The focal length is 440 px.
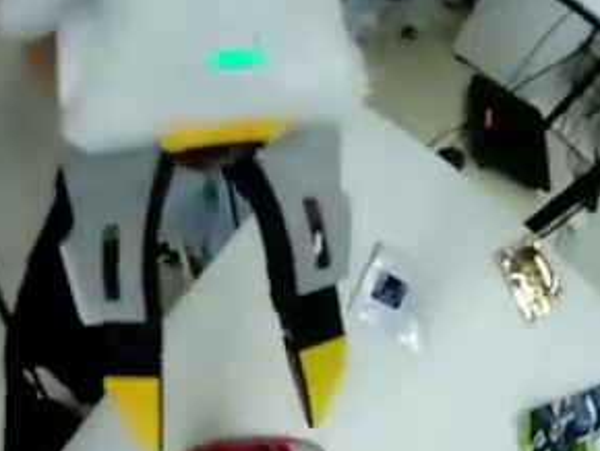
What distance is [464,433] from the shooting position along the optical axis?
0.261 m

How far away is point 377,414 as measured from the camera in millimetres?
255

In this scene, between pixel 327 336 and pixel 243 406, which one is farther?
pixel 243 406

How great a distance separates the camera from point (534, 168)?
1374mm

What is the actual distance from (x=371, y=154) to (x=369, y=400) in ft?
0.624

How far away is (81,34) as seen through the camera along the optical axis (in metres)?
0.076

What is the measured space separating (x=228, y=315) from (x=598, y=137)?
1.974 m

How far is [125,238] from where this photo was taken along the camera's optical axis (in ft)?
0.441

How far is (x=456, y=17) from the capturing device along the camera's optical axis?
1.861 metres

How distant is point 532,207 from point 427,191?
4.176ft

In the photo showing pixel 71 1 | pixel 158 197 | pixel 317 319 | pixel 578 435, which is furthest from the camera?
pixel 578 435

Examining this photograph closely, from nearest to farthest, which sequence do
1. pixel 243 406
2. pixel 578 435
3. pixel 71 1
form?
pixel 71 1
pixel 243 406
pixel 578 435

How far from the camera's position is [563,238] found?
1.373 metres

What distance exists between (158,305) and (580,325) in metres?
0.359

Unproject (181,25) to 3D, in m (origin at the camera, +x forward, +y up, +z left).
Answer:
(0.070, 0.037, 0.020)

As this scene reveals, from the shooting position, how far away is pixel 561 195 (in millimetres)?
634

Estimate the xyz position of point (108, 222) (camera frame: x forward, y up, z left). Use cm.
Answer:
(13.2, 0.2, 6.2)

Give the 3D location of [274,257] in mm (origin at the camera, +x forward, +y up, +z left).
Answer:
(160, -12, 10)

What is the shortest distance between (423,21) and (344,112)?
6.517 ft

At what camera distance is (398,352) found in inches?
10.89

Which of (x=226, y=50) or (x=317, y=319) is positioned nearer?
(x=226, y=50)
